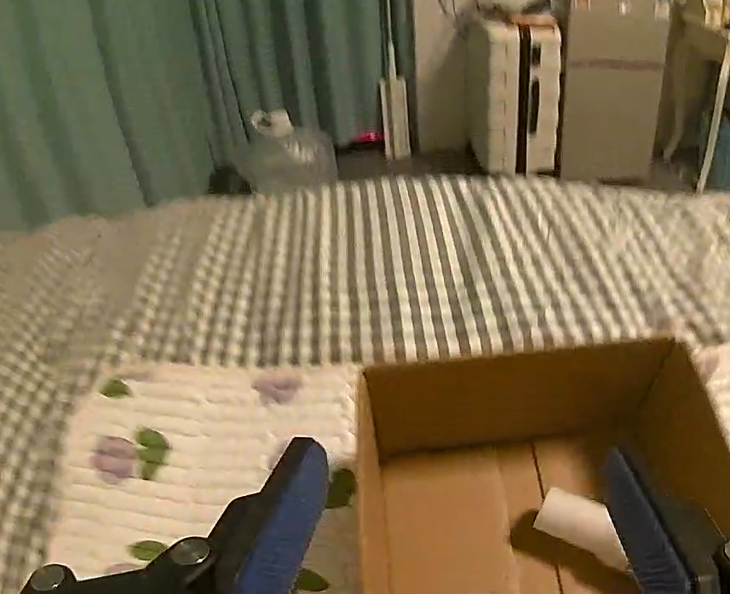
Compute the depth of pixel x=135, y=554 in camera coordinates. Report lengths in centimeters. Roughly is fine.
About 34 cm from the camera.
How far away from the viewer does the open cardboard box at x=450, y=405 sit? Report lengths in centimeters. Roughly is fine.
Approximately 34 cm.
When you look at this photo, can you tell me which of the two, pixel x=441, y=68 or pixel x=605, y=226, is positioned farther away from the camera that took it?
Pixel x=441, y=68, it's more distant.
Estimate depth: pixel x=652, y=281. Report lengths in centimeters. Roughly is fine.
I'd estimate 48 cm.
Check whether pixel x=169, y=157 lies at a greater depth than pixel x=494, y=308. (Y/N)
Y
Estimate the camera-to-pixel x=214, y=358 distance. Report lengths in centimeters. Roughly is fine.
Pixel x=214, y=358 sits about 46 cm away.
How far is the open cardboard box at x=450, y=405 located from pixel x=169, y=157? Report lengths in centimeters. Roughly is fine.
approx 176 cm
